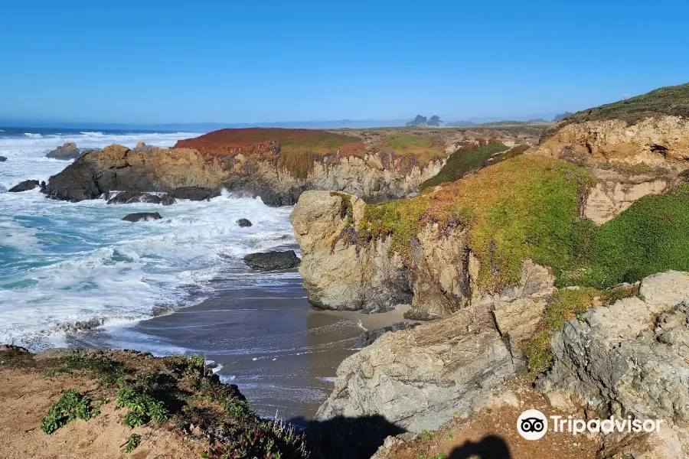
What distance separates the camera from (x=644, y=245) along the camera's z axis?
14289mm

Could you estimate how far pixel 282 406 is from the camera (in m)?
12.1

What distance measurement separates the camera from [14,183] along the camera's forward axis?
1923 inches

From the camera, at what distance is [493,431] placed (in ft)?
26.6

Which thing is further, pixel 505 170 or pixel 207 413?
pixel 505 170

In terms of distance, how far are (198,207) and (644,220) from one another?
3611 centimetres

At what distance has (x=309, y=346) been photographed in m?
15.4

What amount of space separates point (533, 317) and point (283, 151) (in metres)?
45.3

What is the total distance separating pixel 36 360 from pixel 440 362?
8.86 m

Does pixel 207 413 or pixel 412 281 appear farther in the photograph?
pixel 412 281

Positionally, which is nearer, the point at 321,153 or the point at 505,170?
the point at 505,170

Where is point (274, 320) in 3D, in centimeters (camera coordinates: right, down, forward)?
(-277, 358, 1761)

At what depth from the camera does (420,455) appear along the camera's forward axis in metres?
7.88

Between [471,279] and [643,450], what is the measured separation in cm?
912

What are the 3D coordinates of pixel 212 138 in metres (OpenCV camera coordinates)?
(-16.31, -11.20, 55.06)

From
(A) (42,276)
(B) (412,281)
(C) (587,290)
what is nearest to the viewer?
(C) (587,290)

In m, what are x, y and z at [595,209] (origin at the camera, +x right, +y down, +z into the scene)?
(9.22, -0.75, 16.39)

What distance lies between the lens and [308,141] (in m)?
54.9

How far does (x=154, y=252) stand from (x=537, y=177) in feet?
68.6

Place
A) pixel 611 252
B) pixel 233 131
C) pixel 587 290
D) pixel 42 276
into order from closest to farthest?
1. pixel 587 290
2. pixel 611 252
3. pixel 42 276
4. pixel 233 131

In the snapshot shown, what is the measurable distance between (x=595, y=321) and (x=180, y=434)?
752cm

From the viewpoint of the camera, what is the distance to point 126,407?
769 cm

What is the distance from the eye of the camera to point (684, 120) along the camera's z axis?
17.0 metres
